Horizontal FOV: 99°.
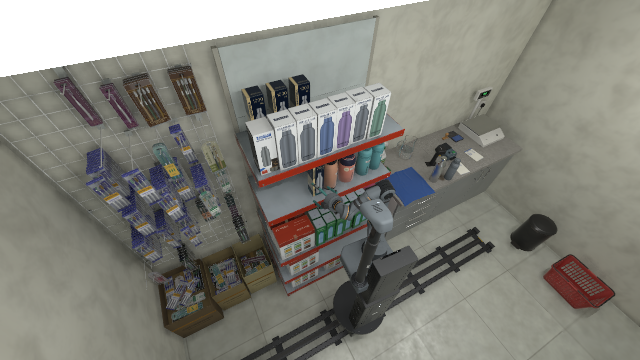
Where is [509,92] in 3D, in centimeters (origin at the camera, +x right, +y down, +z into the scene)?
(192.5, -88.9, 276.6)

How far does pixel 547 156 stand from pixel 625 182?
1.886ft

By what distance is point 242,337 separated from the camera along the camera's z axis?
2.346m

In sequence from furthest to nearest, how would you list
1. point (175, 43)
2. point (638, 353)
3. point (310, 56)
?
point (638, 353)
point (310, 56)
point (175, 43)

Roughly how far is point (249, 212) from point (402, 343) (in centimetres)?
172.7

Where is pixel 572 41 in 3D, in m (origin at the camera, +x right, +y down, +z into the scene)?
(2.036, -1.117, 2.196)

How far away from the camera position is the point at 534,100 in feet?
8.491

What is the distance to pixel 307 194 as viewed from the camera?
6.071 feet

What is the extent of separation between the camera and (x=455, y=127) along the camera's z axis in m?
2.867

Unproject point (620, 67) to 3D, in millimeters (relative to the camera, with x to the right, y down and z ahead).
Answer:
(2213, -829, 2006)

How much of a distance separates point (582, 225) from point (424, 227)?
1.406 meters

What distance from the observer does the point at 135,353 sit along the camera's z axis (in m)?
1.545

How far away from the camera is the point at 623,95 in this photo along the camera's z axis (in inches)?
80.40

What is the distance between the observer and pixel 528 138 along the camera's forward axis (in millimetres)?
2755

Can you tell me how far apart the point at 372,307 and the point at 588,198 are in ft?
7.554

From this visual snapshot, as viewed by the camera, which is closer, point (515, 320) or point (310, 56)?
point (310, 56)

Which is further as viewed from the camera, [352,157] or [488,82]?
[488,82]

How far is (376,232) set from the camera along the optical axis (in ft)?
3.511

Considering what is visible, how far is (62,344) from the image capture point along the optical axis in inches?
42.09

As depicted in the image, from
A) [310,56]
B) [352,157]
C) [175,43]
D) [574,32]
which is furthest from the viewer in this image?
[574,32]

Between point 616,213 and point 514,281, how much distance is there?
1012 millimetres

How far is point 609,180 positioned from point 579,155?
0.287 m

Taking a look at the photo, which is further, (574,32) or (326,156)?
(574,32)
